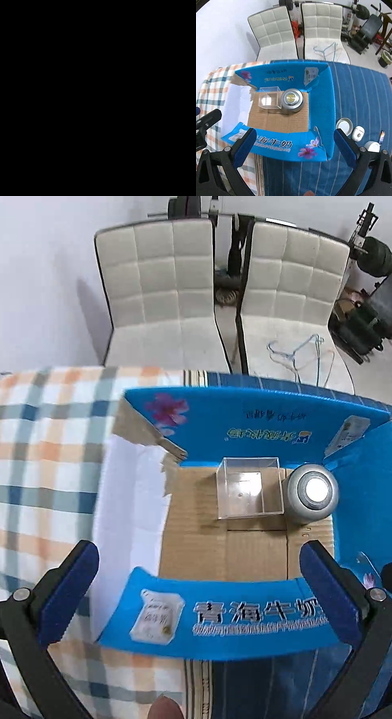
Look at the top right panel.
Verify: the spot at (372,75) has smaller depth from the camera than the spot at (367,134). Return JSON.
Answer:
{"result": false}
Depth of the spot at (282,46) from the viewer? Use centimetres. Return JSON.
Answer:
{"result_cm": 84.2}
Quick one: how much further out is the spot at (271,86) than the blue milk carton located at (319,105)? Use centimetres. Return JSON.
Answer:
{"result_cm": 8.1}
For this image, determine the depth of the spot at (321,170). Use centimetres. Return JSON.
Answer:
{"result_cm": 24.3}
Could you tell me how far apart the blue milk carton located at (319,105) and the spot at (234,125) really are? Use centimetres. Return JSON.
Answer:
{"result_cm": 30.7}
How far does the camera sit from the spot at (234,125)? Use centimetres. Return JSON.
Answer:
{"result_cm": 28.9}
